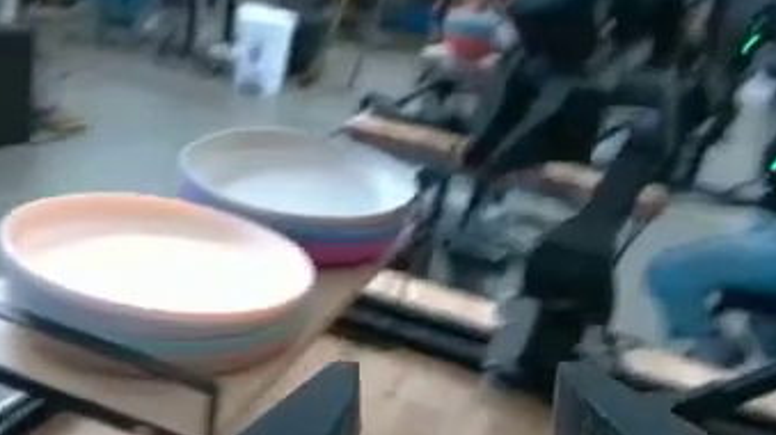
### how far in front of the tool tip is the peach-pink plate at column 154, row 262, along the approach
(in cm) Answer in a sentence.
The fingertips would come level with the peach-pink plate at column 154, row 262 after a forward move of 37 centimeters.

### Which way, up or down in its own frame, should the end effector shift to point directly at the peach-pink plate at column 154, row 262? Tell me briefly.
You'd move down.

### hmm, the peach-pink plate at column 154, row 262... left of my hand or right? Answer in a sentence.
To line up with the peach-pink plate at column 154, row 262, the gripper must shift left.

